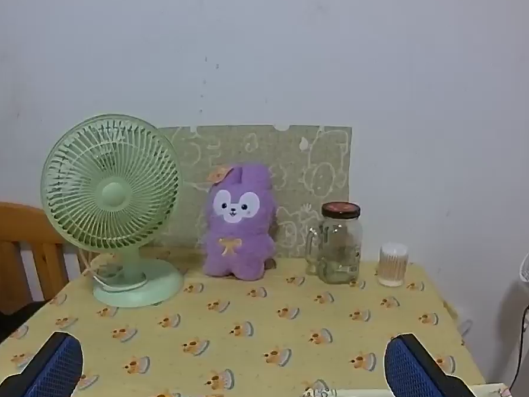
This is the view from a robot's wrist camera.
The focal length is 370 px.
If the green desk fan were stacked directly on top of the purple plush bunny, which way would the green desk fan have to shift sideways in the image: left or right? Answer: right
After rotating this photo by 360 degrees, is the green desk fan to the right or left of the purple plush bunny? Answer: left
